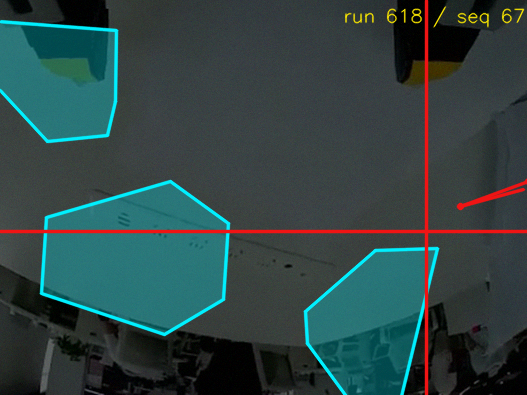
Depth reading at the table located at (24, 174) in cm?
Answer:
19.6 cm
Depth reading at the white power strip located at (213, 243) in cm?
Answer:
28.2 cm
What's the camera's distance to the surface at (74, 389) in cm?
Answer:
299.4 cm
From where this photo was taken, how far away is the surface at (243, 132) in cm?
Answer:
17.1 cm
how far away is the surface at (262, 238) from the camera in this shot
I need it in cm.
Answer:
27.2 cm
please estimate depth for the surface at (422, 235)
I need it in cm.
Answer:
27.4 cm
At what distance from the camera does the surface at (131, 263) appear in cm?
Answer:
33.9 cm
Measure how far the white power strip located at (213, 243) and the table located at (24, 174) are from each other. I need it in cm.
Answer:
23.0 cm
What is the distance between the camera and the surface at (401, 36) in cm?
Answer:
7.9 cm
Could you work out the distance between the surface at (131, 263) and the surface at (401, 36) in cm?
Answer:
39.0 cm
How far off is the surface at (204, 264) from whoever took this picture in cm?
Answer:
32.7 cm
